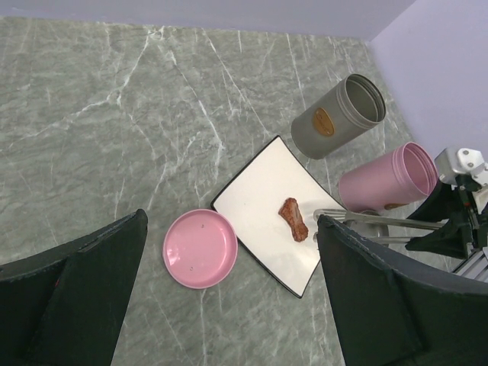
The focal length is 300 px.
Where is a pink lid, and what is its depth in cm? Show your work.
Location: (200, 240)
Opposite edges: (166, 266), (234, 231)
Span in pixels = sqrt((234 - 166)^2 + (266 - 231)^2) = 76 px
Actual span ≈ 11.1 cm
Depth = focal length * actual span / span in pixels = 300 * 11.1 / 76 = 43.8 cm
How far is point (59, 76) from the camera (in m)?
0.44
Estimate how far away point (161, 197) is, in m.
0.46
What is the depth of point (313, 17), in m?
0.74
